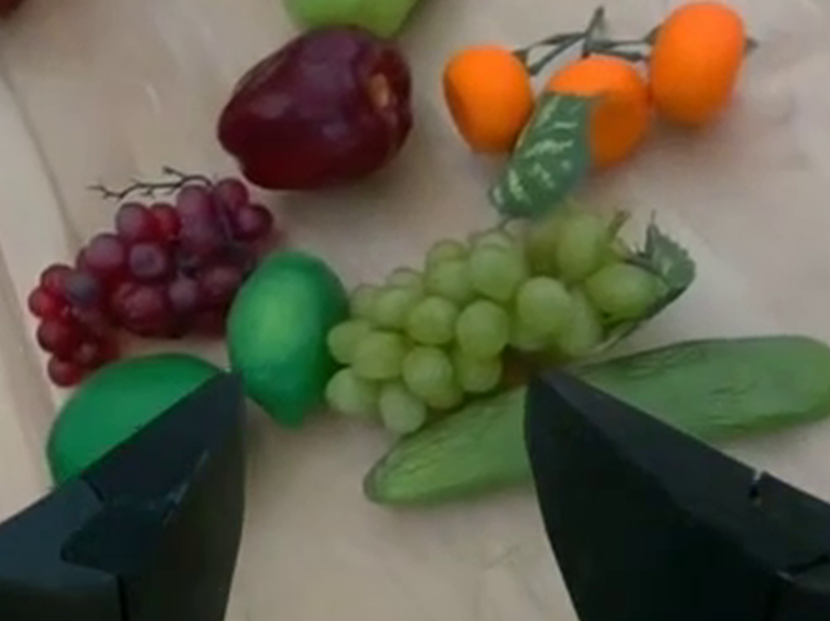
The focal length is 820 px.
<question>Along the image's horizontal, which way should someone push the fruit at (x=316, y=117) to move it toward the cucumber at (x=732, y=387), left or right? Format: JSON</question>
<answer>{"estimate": "right"}</answer>
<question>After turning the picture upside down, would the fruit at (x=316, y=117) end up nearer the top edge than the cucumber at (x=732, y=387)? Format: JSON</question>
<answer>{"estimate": "no"}</answer>
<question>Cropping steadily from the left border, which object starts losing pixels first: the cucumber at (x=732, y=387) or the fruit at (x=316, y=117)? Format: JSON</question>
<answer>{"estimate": "the fruit"}</answer>
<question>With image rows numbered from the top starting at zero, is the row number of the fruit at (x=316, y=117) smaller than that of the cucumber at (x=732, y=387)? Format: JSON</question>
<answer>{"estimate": "yes"}</answer>
